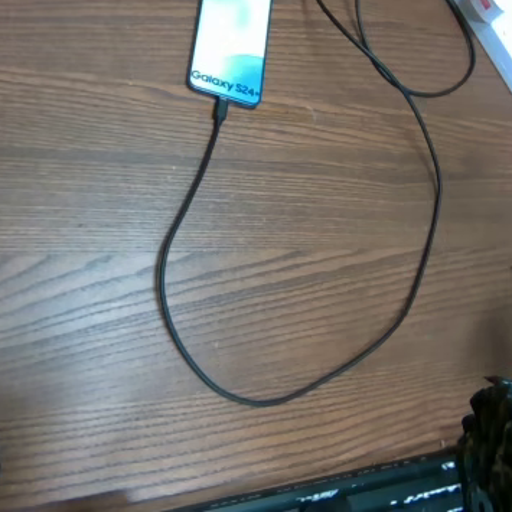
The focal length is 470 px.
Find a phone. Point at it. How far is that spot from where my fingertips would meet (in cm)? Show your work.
Where the fingertips would meet: pixel (215, 419), depth: about 9.5 cm
Phone: pixel (234, 26), depth: about 47.3 cm
Forward = object depth - fingertip depth = 47.3 - 9.5 = 37.8 cm
Right of the fingertips: about 1.5 cm
Down from the fingertips: about -26.3 cm
Total distance = sqrt(forward^2 + right^2 + down^2) = sqrt(37.8^2 + 1.5^2 + (-26.3)^2) = 46.1 cm
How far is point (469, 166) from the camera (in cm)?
55.7
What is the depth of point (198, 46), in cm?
45.3
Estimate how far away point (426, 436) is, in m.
0.457
